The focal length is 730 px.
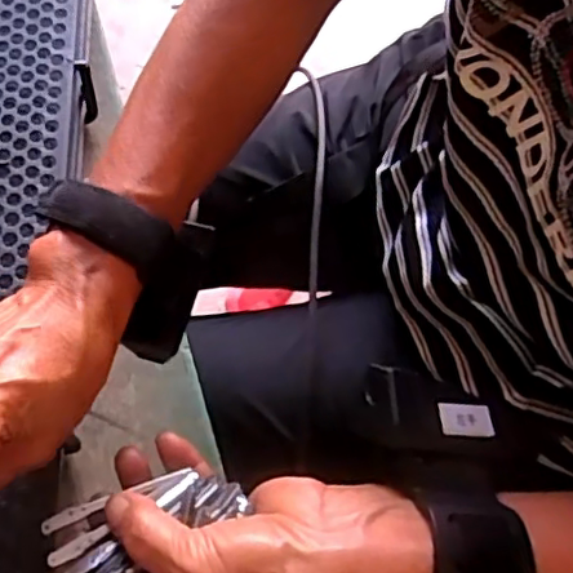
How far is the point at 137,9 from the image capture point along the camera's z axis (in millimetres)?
1183

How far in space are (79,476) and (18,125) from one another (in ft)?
0.65

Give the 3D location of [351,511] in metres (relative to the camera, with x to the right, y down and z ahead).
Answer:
(0.022, 0.083, 0.299)

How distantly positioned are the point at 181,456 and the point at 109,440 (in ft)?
0.29

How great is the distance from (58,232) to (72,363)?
0.06 metres

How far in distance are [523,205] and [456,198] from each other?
4.1 centimetres

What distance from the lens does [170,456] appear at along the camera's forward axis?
13.38 inches

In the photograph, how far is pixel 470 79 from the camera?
1.064ft

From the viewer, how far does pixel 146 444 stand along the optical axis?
0.42 meters

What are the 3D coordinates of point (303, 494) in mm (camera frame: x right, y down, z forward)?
(4, 80, 308)

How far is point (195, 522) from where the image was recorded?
0.32 meters

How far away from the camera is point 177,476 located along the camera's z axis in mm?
334

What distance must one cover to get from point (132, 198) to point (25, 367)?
87 millimetres

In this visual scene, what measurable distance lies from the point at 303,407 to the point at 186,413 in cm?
8.5

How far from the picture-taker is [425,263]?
0.43m

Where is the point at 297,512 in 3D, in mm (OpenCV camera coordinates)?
(2, 85, 300)

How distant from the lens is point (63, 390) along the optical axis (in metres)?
0.29

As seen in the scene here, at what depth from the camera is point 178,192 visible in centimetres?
32.7
